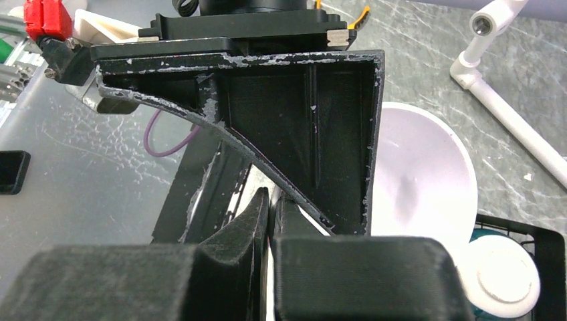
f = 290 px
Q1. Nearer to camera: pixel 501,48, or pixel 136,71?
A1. It looks like pixel 136,71 is nearer.

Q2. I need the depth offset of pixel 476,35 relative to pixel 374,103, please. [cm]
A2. Roughly 29 centimetres.

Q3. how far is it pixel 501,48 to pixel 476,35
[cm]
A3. Somewhere around 20 centimetres.

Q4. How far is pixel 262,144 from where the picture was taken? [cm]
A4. 12 centimetres or so.

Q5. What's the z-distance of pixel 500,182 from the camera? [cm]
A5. About 45 centimetres.

